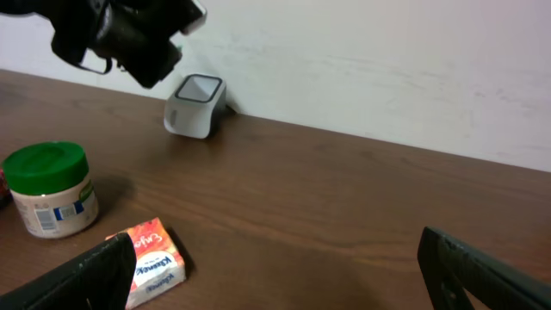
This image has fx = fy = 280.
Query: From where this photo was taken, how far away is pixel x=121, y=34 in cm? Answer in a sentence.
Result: The camera's distance to pixel x=121, y=34 comes out to 27.7 cm.
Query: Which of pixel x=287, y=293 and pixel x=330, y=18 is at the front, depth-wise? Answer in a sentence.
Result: Depth-wise, of pixel x=287, y=293 and pixel x=330, y=18, the nearer is pixel x=287, y=293.
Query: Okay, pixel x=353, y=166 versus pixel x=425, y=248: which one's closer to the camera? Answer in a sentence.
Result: Of pixel x=353, y=166 and pixel x=425, y=248, the lower depth value goes to pixel x=425, y=248.
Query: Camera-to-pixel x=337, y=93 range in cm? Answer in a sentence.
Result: From the viewpoint of this photo, pixel x=337, y=93 is 57.3 cm away.
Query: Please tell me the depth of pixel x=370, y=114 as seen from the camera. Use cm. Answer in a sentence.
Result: By my estimate, pixel x=370, y=114 is 57.9 cm from the camera.
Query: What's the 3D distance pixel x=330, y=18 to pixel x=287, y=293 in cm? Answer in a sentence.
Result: The segment joining pixel x=330, y=18 and pixel x=287, y=293 has a length of 46.5 cm.
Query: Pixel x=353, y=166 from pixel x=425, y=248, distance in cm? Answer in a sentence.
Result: Taking depth into account, pixel x=353, y=166 and pixel x=425, y=248 are 40.6 cm apart.
